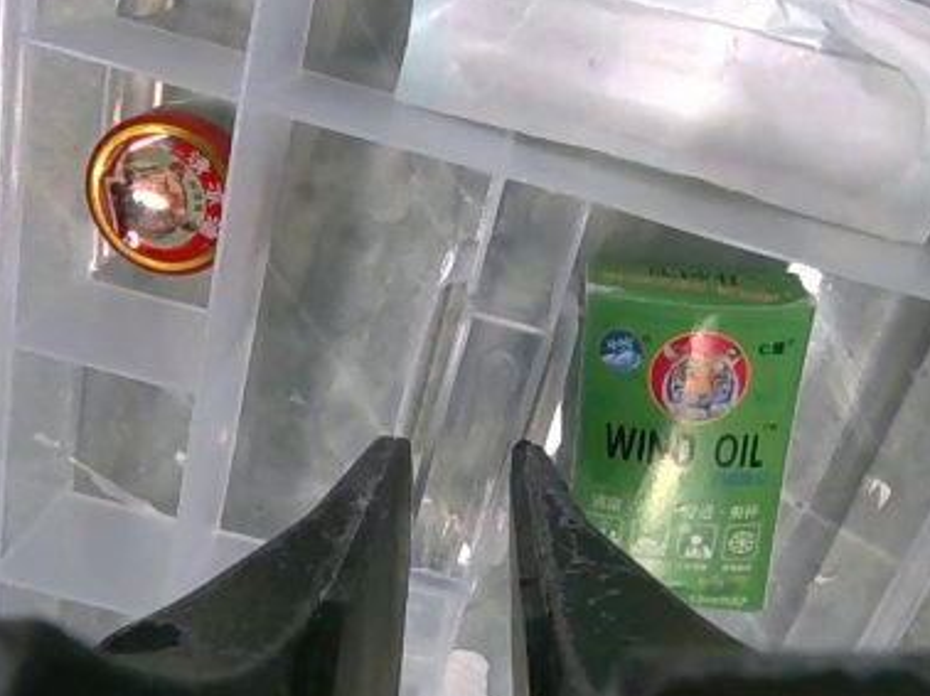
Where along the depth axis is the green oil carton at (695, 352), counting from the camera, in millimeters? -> 143 mm
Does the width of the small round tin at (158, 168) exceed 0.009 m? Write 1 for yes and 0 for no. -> 1
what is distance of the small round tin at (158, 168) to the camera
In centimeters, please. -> 15 cm
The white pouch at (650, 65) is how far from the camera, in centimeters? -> 13 cm
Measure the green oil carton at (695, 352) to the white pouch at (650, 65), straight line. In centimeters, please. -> 4 cm
